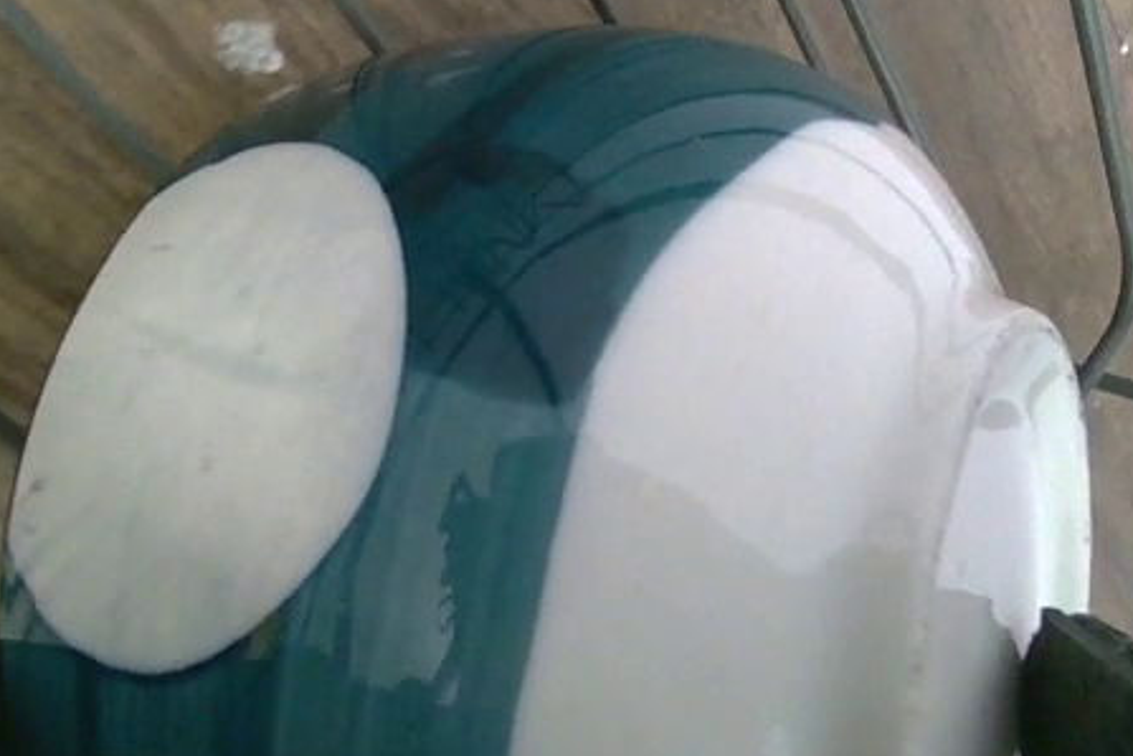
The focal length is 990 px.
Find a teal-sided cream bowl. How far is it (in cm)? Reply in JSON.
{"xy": [551, 498], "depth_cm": 6.4}
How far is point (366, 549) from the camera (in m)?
0.06
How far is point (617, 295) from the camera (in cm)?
6.7
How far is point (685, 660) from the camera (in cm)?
6.5
